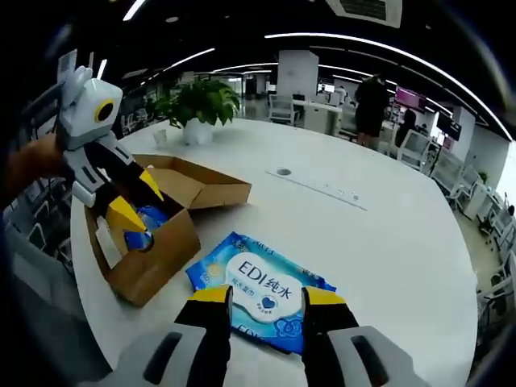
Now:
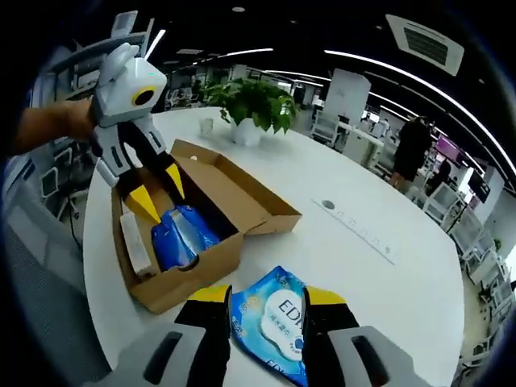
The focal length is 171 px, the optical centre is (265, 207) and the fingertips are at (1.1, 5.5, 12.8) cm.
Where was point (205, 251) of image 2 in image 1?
[157, 230]
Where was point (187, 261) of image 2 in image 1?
[146, 244]
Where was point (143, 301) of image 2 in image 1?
[124, 293]
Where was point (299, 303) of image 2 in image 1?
[259, 262]
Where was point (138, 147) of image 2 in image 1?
[106, 165]
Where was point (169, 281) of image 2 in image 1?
[135, 264]
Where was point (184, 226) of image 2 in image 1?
[148, 221]
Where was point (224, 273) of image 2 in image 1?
[187, 253]
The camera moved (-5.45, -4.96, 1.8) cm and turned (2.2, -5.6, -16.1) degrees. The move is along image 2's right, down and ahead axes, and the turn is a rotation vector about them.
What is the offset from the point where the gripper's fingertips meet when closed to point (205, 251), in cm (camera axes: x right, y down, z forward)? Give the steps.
In image 1: (157, 230)
Lens distortion: too large to triangulate
Depth by eye ~ 17.6 cm
Right of the camera ~ -6.6 cm
Down from the camera ~ 4.9 cm
From the fingertips = (right, down, depth) - fingertips = (-6.6, 4.9, 17.6) - (1.1, 5.5, 12.8) = (-7.7, -0.6, 4.8) cm
Would the fingertips close on that exact spot? no
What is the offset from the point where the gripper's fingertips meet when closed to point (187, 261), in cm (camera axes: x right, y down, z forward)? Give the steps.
In image 1: (146, 244)
Lens distortion: too large to triangulate
Depth by eye ~ 19.1 cm
Right of the camera ~ -9.8 cm
Down from the camera ~ 6.8 cm
From the fingertips = (right, down, depth) - fingertips = (-9.8, 6.8, 19.1) - (1.1, 5.5, 12.8) = (-10.9, 1.3, 6.3) cm
Would the fingertips close on that exact spot? no
